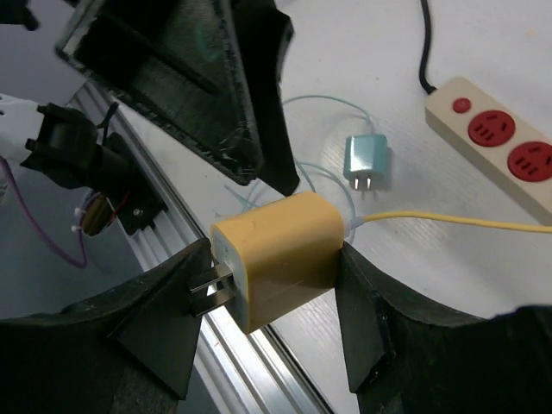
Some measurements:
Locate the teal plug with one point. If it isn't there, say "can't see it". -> column 366, row 159
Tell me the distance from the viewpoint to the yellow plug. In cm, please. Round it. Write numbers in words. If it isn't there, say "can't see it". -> eleven centimetres
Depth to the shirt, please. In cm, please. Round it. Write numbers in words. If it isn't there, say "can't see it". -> can't see it
